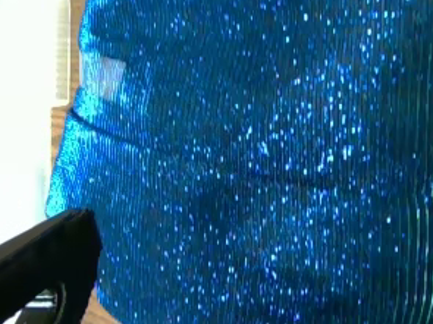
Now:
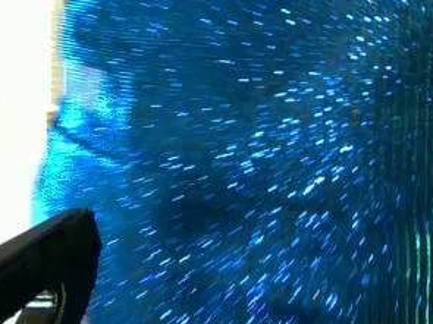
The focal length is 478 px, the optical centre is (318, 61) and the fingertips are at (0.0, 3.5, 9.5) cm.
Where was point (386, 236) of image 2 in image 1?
[390, 209]
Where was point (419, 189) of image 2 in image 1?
[419, 166]
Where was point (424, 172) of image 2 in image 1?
[424, 151]
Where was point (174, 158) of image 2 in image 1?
[192, 141]
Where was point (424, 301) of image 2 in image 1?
[423, 268]
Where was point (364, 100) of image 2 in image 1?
[372, 86]
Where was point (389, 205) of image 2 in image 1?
[393, 181]
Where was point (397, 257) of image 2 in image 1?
[399, 227]
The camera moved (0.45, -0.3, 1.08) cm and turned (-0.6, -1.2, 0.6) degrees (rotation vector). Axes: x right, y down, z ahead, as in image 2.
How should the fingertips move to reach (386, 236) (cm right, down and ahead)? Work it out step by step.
In image 1: (390, 209)
Lens distortion: small
Corrected for the turn = (390, 209) rotated by (0.6, 1.2, -0.6) degrees = (402, 203)
Shift in y = 203 − 236 = -33 px
Pixels from centre = 203 − 61 = 142 px
Depth = (focal length × move down − pixels from centre × move ahead) / shift = (478 × (-0.3) − 142 × 1.08) / (-33) = (-143.4 − 153.36) / (-33) = -296.76 / (-33) = 9.0 cm
Right of the camera = (x − centre x) × depth / focal length = (386 − 318) × 9.0 / 478 = 1.3 cm
Down from the camera = (y − centre y) × depth / focal length = (236 − 61) × 9.0 / 478 = 3.3 cm
Offset = (right, down, depth) − fingertips = (1.3, 3.3, 9.0) − (0.0, 3.5, 9.5) = (1.3, -0.2, -0.5) cm
Would the fingertips close on that exact spot? yes
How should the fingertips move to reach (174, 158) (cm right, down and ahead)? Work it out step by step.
In image 1: (192, 141)
Lens distortion: small
Corrected for the turn = (192, 141) rotated by (0.6, 1.2, -0.6) degrees = (204, 137)
Shift in x = 204 − 174 = 30 px
Pixels from centre = 204 − 318 = -114 px
Depth = (focal length × move right − pixels from centre × move ahead) / shift = (478 × 0.45 − (-114) × 1.08) / 30 = (215.1 − (-123.12)) / 30 = 338.22 / 30 = 11.3 cm
Right of the camera = (x − centre x) × depth / focal length = (174 − 318) × 11.3 / 478 = -3.4 cm
Down from the camera = (y − centre y) × depth / focal length = (158 − 61) × 11.3 / 478 = 2.3 cm
Offset = (right, down, depth) − fingertips = (-3.4, 2.3, 11.3) − (0.0, 3.5, 9.5) = (-3.4, -1.2, 1.8) cm
Would the fingertips close on that exact spot? no
